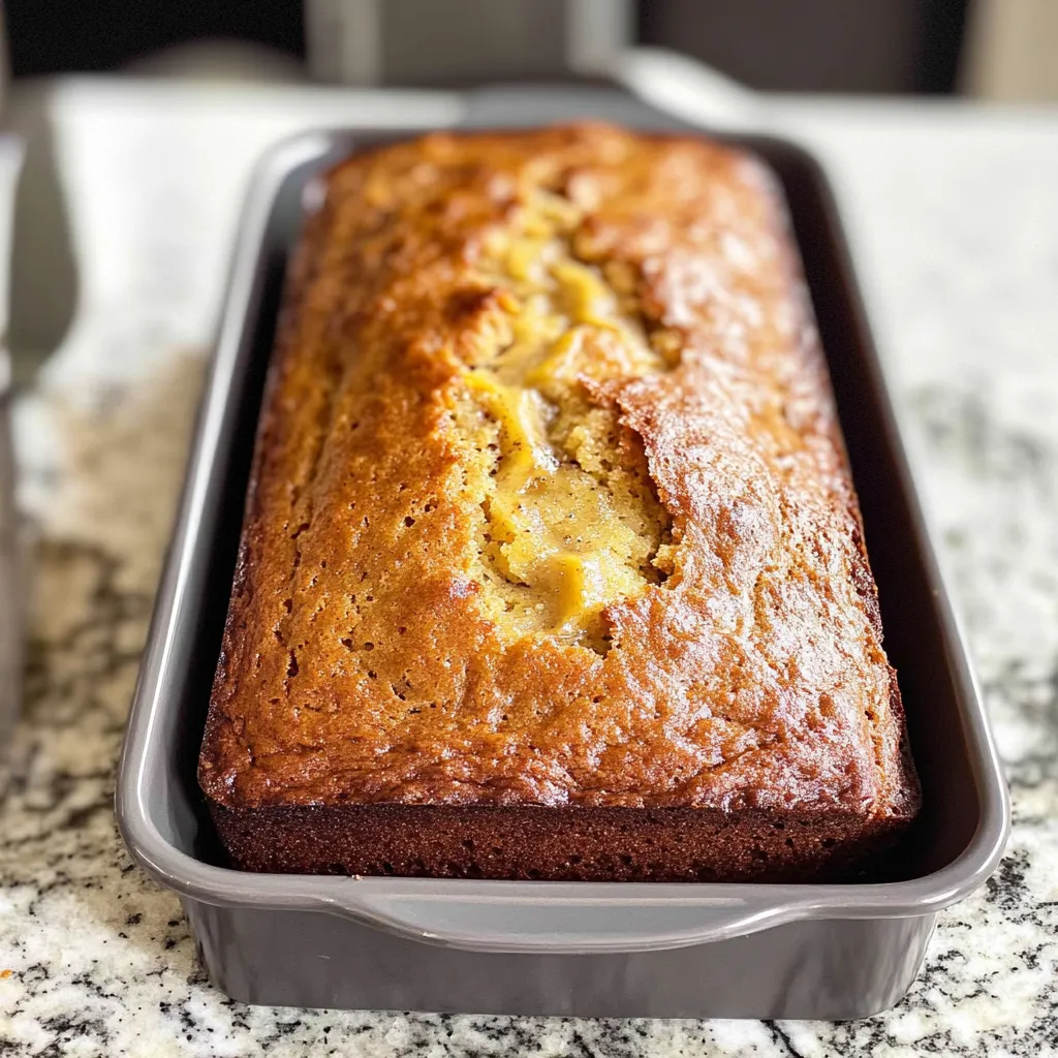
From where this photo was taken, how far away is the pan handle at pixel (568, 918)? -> ~13.0 in
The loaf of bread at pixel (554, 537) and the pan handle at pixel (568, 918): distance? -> ~3.0 in
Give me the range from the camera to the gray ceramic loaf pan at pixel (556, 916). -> ~13.0 in
